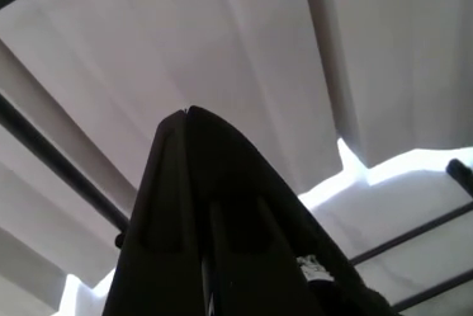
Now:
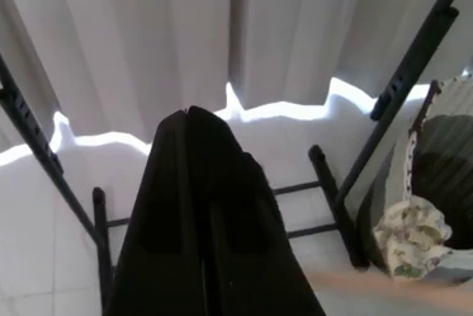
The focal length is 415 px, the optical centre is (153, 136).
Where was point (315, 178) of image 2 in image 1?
[468, 198]
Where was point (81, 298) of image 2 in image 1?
out of view
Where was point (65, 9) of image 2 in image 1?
[141, 122]
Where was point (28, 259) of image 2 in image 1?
out of view
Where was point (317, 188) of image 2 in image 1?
out of view
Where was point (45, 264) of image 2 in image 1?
out of view
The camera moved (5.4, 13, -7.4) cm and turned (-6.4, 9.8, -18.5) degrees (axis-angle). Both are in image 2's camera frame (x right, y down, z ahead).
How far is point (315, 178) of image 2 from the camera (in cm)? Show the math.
In image 1: (468, 198)
Lens distortion: small
Corrected for the turn = (468, 198) rotated by (6.4, -9.8, 18.5) degrees = (341, 223)
Parallax in y = 223 - 178 = 45 px
Pixels from centre = 223 - 136 = 87 px
Depth = (focal length × move down - pixels from centre × move ahead) / parallax = (415 × 13 - 87 × (-7.4)) / 45 = (5395 - (-643.8)) / 45 = 6038.8 / 45 = 134.2 cm
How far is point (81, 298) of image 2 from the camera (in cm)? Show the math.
In image 1: out of view, so can't triangulate
Depth by eye ≈ 118.5 cm
